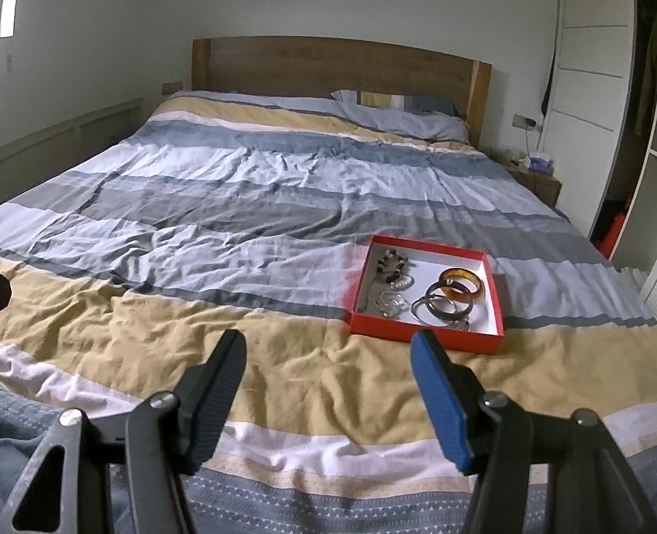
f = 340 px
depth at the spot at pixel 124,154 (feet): 3.2
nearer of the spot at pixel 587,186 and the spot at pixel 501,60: spot at pixel 587,186
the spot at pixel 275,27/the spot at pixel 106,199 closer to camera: spot at pixel 106,199
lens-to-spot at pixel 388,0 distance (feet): 4.9
